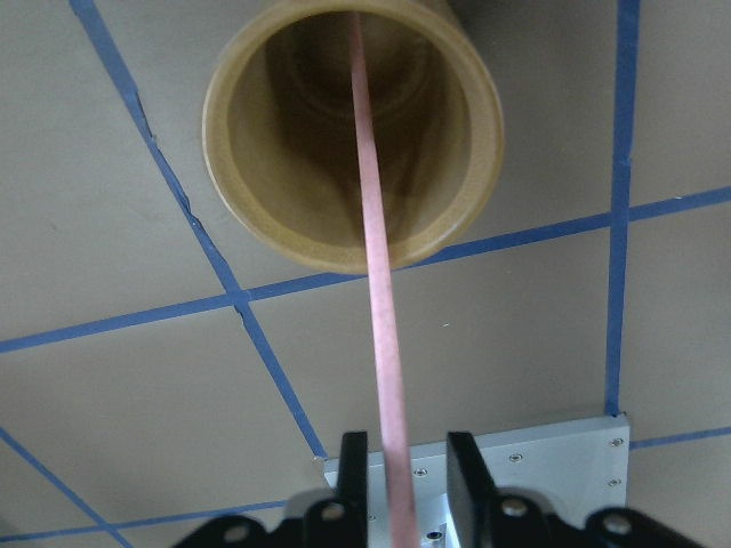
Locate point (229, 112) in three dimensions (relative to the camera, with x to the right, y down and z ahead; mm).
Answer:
(-38, -44, 145)

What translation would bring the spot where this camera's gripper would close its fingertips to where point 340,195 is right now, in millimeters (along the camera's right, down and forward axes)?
(-22, -87, 37)

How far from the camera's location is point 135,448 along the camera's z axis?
1.455ft

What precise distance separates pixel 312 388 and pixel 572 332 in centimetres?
19.1

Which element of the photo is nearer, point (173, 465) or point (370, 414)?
point (370, 414)

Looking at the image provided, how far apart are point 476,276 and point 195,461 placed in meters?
0.295

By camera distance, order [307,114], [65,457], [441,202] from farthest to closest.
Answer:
[65,457]
[307,114]
[441,202]

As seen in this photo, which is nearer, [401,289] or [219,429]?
[401,289]

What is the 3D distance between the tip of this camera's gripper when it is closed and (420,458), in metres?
0.294

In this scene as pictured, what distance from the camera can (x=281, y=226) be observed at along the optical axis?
0.165 m

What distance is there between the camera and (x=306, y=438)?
0.437 meters

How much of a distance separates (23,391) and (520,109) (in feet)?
1.310

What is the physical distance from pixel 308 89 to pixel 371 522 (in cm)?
40.4

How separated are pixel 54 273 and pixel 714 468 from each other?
548 millimetres

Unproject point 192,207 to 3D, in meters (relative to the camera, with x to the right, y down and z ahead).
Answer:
(-0.100, -0.038, 0.302)

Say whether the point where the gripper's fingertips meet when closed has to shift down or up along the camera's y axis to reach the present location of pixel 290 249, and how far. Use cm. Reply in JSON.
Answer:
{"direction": "up", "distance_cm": 6.5}

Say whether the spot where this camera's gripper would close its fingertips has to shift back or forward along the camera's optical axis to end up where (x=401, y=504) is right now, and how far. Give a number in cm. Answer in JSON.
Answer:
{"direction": "back", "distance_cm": 2.5}

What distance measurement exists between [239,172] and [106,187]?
0.176 metres

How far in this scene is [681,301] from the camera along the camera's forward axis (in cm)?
34.7

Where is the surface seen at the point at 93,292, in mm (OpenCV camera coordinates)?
(-176, 12, 340)

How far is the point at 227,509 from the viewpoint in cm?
50.6

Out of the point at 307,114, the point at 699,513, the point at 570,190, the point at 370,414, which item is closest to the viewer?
the point at 307,114

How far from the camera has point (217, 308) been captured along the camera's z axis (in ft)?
1.144

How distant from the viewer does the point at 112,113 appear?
0.878 ft

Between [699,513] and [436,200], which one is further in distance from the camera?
[699,513]

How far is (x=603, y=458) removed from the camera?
43.8cm

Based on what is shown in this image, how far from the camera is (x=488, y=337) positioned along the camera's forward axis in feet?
1.201
